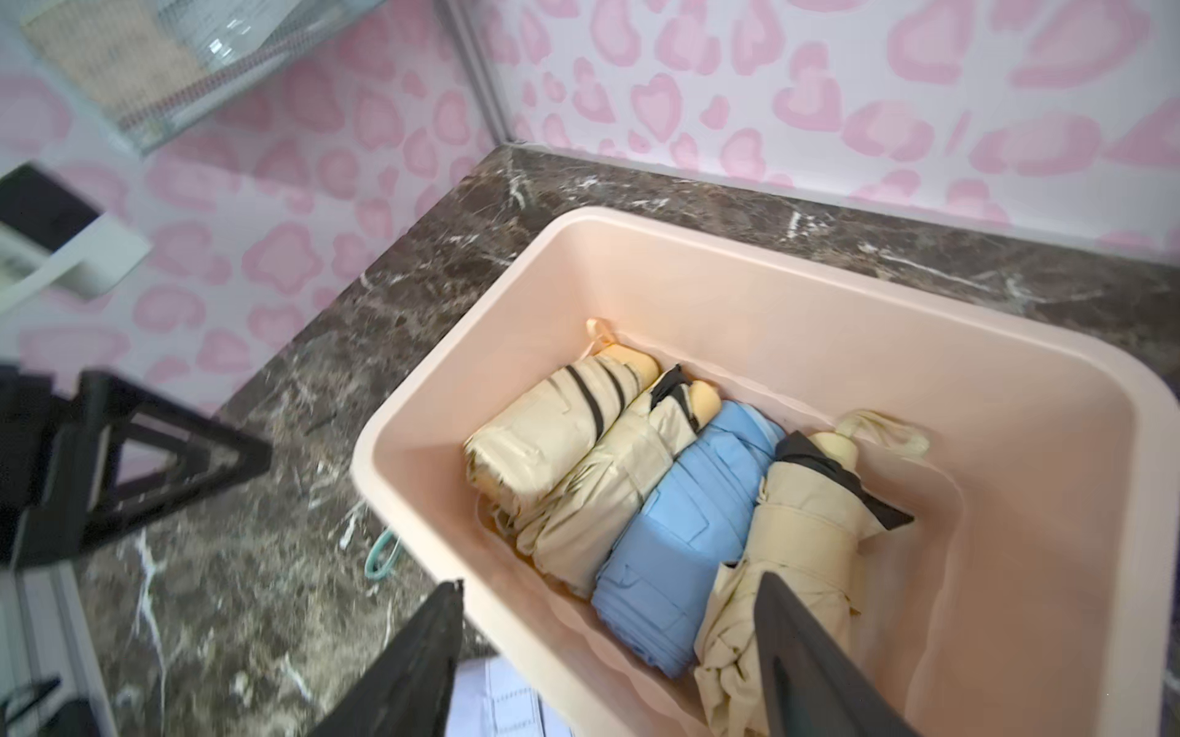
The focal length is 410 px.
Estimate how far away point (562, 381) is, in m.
0.296
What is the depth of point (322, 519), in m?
0.376
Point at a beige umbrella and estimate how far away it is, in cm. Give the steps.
Position in the image: (571, 530)
Endpoints: (544, 573), (682, 374)
Size in the image = sqrt((682 - 544)^2 + (573 - 374)^2) = 242 px
Physical size: about 15.4 cm
Distance from the camera = focal length * physical size / size in the image = 410 * 15.4 / 242 = 26.1 cm
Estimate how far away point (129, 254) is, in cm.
18.1
